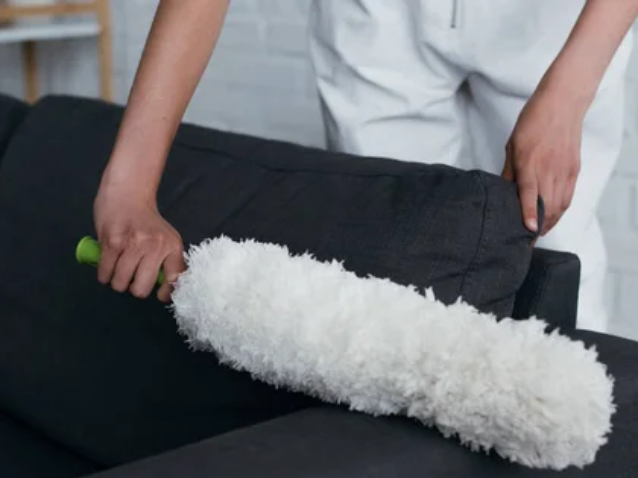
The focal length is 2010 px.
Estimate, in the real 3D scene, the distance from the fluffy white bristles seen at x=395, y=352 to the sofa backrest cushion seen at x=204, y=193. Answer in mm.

About 505 millimetres.

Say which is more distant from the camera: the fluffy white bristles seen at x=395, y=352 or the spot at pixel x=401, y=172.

The spot at pixel x=401, y=172.

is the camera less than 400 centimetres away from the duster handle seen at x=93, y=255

Yes.

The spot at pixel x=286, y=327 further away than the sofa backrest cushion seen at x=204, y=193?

No.

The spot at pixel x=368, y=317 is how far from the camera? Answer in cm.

About 174.5 centimetres.

